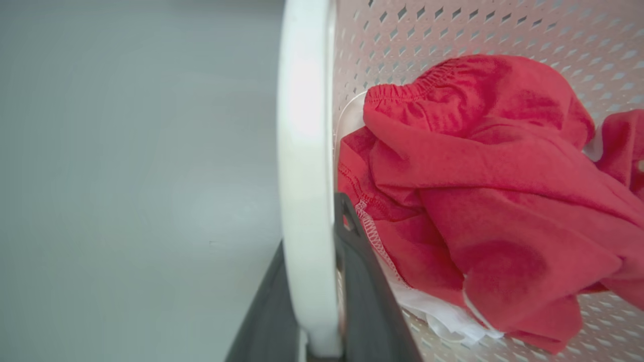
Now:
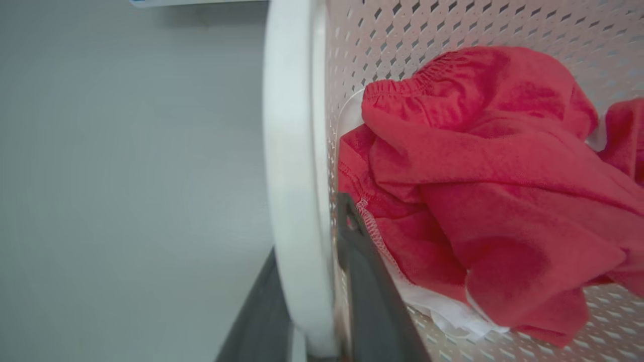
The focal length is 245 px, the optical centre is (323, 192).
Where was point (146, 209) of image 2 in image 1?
[142, 205]
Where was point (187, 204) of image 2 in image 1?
[184, 201]
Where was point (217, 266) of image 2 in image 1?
[213, 264]
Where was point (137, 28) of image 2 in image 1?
[139, 21]
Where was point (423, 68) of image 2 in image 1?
[425, 74]
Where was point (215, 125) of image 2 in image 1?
[215, 123]
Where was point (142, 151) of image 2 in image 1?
[140, 146]
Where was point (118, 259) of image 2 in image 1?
[112, 255]
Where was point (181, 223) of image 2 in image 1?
[178, 221]
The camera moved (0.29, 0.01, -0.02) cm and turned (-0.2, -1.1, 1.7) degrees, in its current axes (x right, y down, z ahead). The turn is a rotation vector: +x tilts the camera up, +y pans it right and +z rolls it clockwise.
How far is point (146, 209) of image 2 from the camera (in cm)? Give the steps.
In image 1: (142, 205)
Lens distortion: small
Corrected for the turn = (142, 205) rotated by (0.2, 1.1, -1.7) degrees = (150, 209)
Shift in x = 150 − 146 = 4 px, too small to triangulate
Estimated depth ≈ 20.3 cm
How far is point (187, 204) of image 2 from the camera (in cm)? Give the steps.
In image 1: (184, 201)
Lens distortion: small
Corrected for the turn = (184, 201) rotated by (0.2, 1.1, -1.7) degrees = (190, 204)
Shift in x = 190 − 187 = 3 px, too small to triangulate
Estimated depth ≈ 20.7 cm
